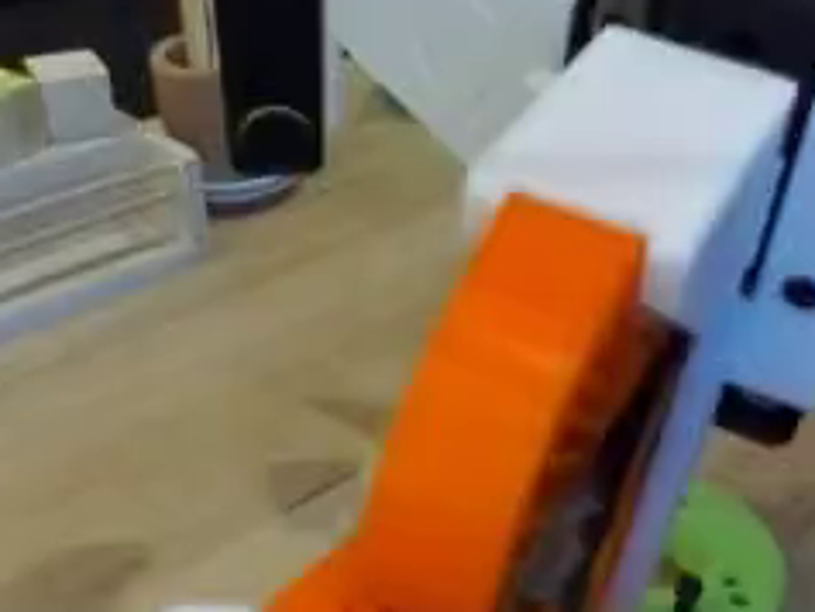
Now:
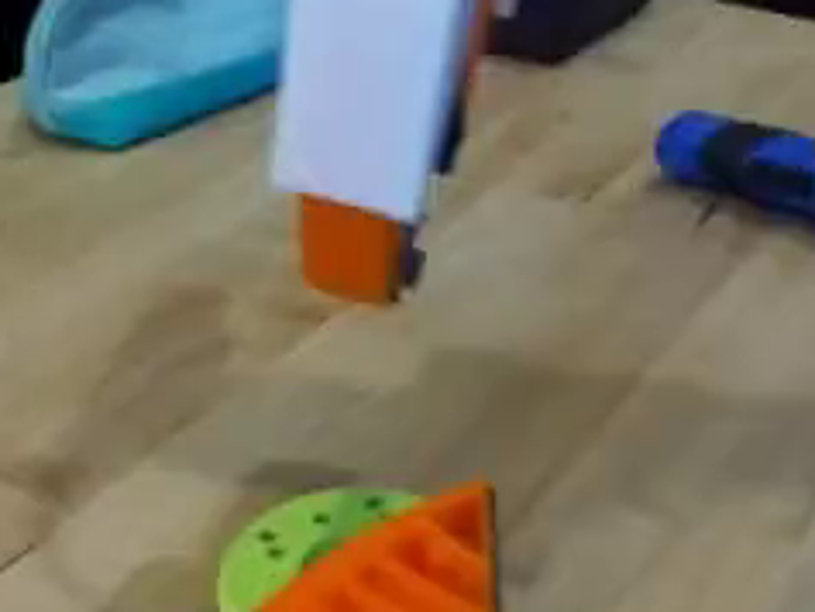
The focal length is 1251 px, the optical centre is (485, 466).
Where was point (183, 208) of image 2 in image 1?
hidden
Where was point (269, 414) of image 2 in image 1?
hidden
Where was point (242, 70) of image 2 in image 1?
hidden
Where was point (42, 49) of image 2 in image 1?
hidden
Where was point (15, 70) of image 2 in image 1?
hidden
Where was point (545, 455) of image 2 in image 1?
out of view
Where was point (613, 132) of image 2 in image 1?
out of view
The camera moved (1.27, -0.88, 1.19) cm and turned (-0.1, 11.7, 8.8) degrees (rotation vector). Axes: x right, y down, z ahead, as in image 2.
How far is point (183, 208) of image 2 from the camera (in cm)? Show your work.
Match in image 1: hidden, so can't triangulate
Estimated depth ≈ 63.1 cm
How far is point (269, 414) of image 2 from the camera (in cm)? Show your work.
Match in image 1: hidden, so can't triangulate
Estimated depth ≈ 49.4 cm
